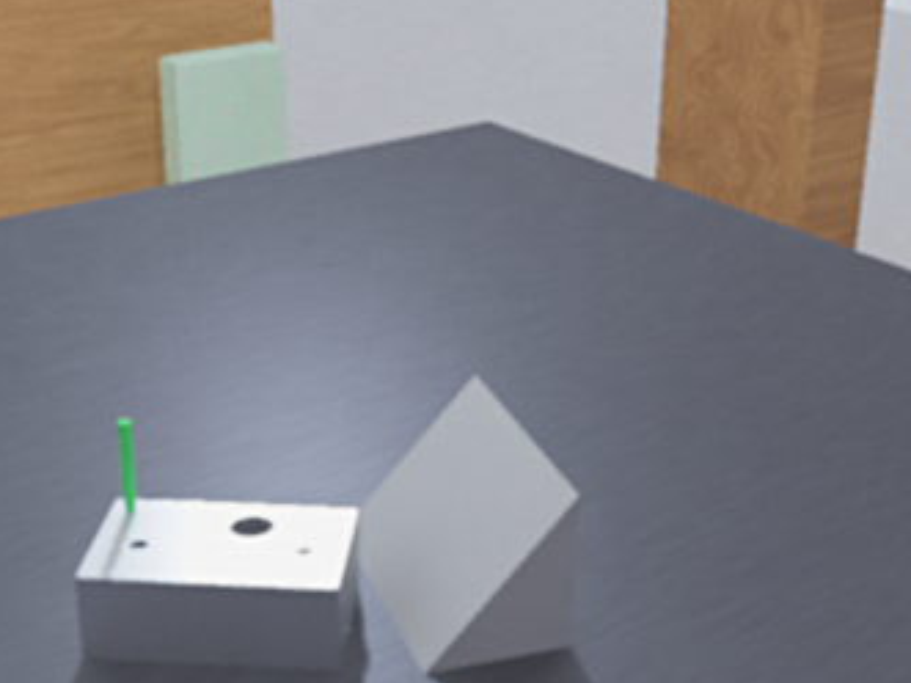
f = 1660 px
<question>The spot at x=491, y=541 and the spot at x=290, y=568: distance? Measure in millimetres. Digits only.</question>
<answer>71</answer>
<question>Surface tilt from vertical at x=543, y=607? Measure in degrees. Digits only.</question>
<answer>0</answer>
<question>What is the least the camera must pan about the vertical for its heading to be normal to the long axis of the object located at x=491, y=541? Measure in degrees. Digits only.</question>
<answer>71</answer>
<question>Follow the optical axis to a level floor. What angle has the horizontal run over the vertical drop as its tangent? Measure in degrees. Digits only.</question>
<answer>67</answer>
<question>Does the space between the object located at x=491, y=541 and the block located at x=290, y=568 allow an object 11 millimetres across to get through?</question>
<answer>nope</answer>
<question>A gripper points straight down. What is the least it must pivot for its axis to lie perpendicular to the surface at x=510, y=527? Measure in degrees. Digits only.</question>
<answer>48</answer>
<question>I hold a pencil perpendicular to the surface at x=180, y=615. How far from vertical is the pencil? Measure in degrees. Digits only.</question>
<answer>90</answer>
